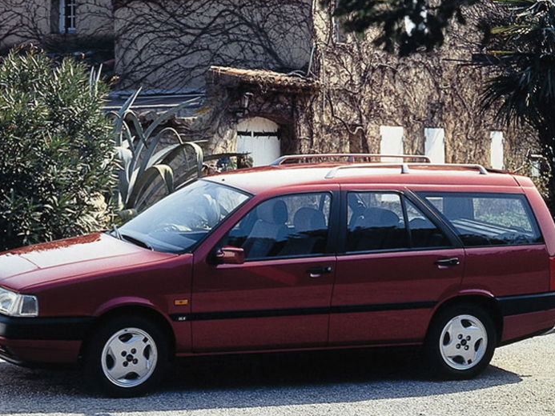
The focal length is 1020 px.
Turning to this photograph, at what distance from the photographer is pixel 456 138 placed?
80.1 feet

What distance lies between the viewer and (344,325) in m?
7.50

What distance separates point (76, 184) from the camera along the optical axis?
12574 mm

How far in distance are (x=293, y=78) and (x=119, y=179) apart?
621cm

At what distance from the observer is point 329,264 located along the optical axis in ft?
24.6

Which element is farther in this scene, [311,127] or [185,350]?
[311,127]

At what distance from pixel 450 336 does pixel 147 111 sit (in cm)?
1075

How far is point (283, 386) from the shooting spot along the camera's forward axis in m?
7.60

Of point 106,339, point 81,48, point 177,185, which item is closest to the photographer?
point 106,339

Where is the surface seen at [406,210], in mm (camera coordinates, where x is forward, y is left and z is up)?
(7898, -1001, -16)

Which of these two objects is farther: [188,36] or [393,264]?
[188,36]

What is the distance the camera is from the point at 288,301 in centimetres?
733

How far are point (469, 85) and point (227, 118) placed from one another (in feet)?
27.0

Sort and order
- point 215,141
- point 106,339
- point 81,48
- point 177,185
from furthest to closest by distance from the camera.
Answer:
point 81,48, point 215,141, point 177,185, point 106,339

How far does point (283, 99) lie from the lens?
1953cm

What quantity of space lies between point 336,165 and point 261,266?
4.55ft

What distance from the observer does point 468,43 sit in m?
23.6

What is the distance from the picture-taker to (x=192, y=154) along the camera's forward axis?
52.7 ft

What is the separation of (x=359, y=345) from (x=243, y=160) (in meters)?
10.7

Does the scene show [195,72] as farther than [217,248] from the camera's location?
Yes

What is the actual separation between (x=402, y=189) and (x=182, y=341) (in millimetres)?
2155

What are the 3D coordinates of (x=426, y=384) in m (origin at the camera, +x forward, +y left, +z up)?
(7.76, -1.14, -1.35)

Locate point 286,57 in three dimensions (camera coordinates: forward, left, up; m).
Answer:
(20.19, -0.18, 3.00)
